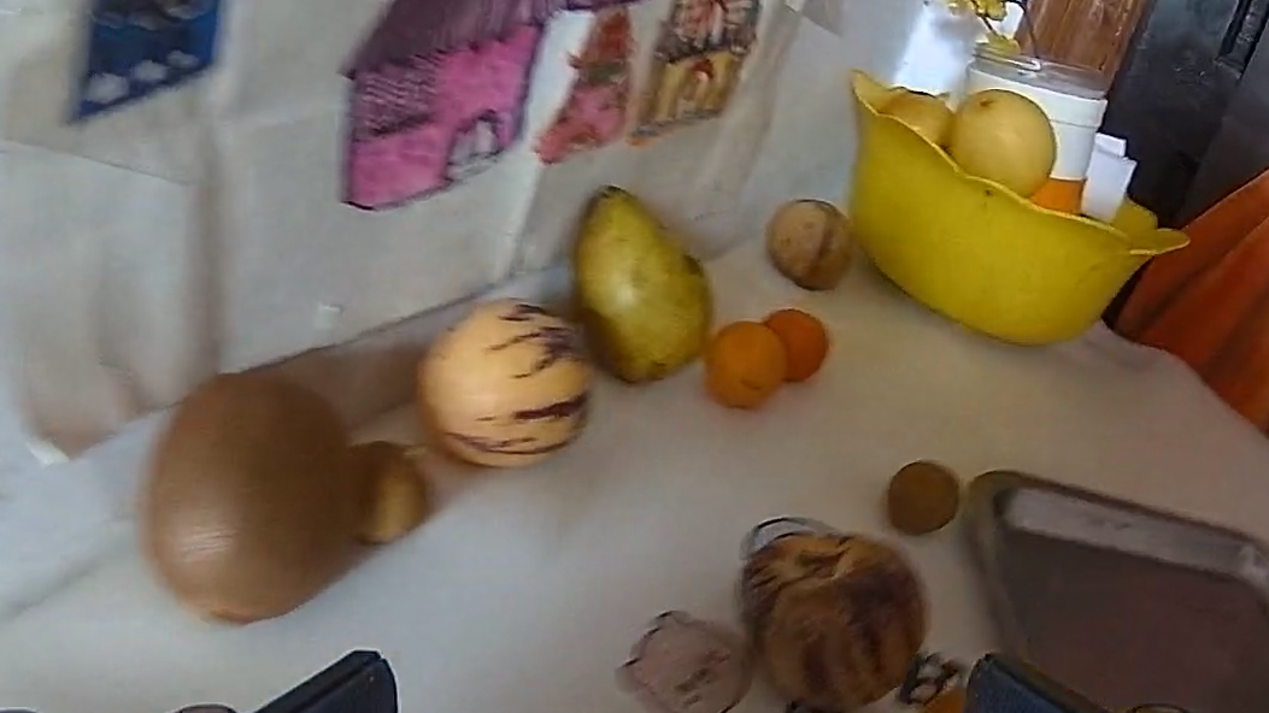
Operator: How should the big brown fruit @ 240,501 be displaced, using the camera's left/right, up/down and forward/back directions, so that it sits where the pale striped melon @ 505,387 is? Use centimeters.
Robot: right by 4.9 centimetres, up by 3.0 centimetres and forward by 7.0 centimetres
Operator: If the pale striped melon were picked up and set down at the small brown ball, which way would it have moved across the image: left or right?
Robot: right
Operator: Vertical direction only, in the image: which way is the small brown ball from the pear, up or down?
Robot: down
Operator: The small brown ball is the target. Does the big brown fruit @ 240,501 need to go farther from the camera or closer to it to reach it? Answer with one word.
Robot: farther
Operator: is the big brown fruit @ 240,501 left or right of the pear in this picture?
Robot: left
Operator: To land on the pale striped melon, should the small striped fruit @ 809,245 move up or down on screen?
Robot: down
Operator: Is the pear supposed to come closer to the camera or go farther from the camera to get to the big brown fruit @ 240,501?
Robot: closer
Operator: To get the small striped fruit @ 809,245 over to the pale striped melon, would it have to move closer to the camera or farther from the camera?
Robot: closer
